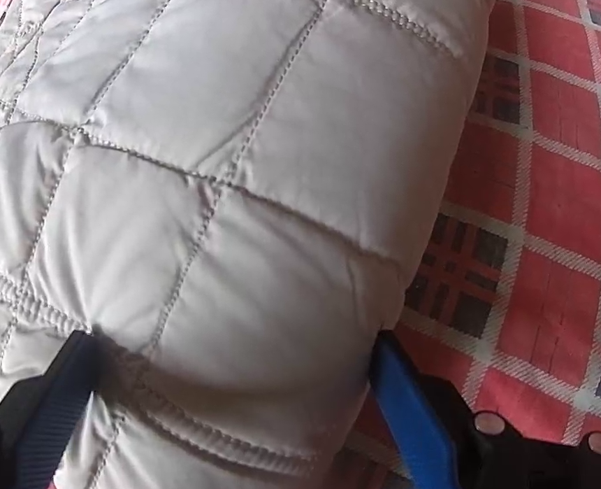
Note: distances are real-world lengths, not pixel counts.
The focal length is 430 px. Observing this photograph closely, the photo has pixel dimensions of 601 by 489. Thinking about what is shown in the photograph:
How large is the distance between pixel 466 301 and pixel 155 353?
13.4 centimetres

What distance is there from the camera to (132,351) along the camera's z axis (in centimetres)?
11.4

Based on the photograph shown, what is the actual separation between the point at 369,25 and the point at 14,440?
15.2 cm

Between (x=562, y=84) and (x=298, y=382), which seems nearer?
(x=298, y=382)

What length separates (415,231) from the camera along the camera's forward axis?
13.3cm

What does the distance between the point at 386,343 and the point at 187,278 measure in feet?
0.20

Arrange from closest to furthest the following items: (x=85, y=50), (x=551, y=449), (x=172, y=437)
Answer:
(x=551, y=449) < (x=172, y=437) < (x=85, y=50)

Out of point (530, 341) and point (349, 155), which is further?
point (530, 341)

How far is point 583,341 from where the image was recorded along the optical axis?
0.516ft

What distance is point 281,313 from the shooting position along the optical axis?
4.46 inches

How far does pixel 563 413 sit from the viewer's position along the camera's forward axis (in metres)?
0.15

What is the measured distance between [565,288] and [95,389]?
193 millimetres

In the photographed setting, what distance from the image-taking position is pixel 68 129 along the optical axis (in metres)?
0.14

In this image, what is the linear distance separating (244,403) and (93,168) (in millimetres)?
91

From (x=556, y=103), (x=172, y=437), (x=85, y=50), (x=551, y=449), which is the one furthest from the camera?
(x=556, y=103)

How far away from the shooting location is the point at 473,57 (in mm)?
150

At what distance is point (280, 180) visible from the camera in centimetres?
11.9

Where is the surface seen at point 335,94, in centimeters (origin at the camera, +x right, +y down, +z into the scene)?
(1.1, -4.5, 12.5)

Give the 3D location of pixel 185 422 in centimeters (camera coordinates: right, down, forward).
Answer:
(-3.1, 5.0, 11.0)

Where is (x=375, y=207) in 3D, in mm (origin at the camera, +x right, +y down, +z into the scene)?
(22, -11, 123)

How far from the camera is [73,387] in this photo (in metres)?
0.10

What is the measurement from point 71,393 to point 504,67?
264mm

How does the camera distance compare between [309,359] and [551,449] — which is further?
[309,359]
